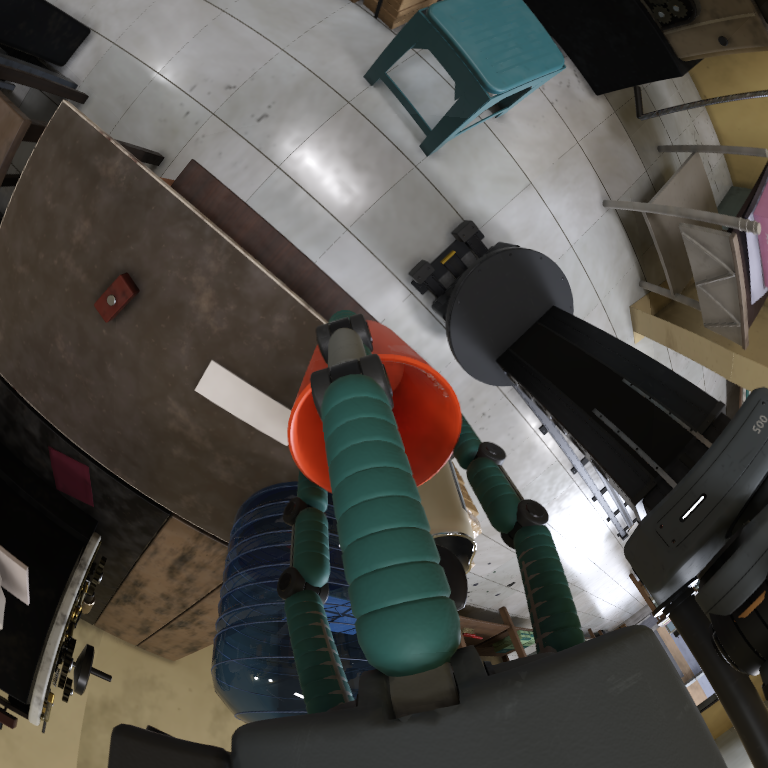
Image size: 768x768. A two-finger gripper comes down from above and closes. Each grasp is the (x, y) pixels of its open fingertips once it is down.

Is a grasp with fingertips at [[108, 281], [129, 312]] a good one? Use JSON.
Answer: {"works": true}

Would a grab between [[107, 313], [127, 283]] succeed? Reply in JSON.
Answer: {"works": false, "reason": "too_narrow"}

